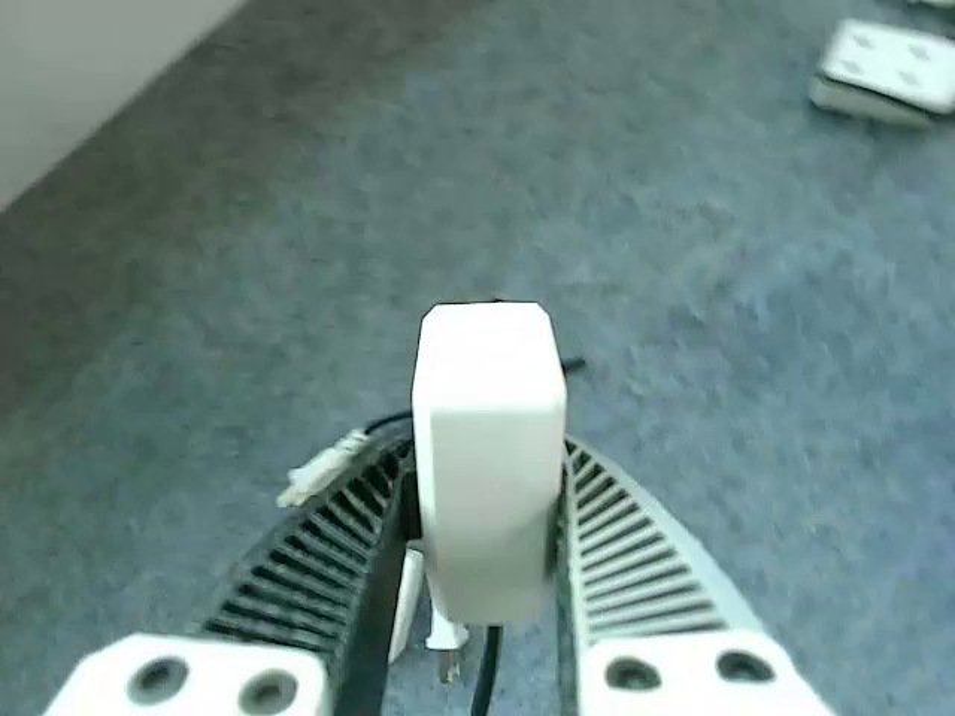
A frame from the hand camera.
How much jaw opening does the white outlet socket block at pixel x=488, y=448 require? approximately 2.4 centimetres
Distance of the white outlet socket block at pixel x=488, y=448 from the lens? approximately 10.8 centimetres
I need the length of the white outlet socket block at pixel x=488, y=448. approximately 6.1 centimetres
